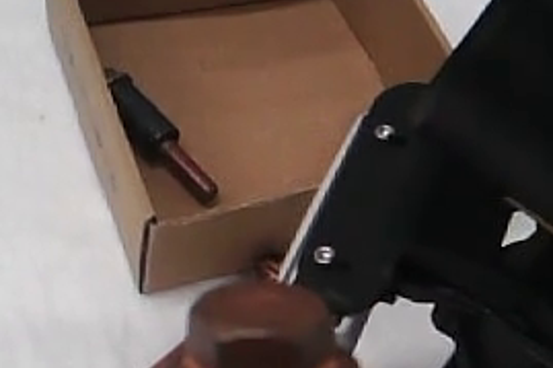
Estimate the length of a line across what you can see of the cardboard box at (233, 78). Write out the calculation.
Actual size ≈ 15.6 cm
Endpoints: (82, 128), (430, 14)
Apparent size = sqrt((430 - 82)^2 + (128 - 14)^2) = 366 px
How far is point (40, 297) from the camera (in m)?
0.392
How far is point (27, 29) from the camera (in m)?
0.468
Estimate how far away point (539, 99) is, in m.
0.207
